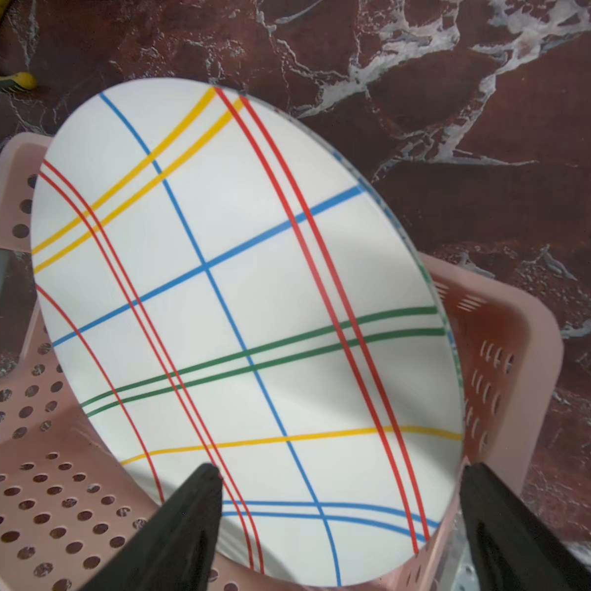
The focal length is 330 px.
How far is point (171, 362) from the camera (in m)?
0.17
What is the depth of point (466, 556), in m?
0.19
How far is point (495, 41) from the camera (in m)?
0.20
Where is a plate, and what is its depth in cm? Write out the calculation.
Pixel: (244, 308)
Edge pixels: (88, 99), (409, 557)
Size in the image = √((409 - 88)² + (557 - 99)²) = 559 px
Actual size ≈ 21.3 cm
Distance from the camera = focal length × actual size / size in the image = 330 × 21.3 / 559 = 12.6 cm
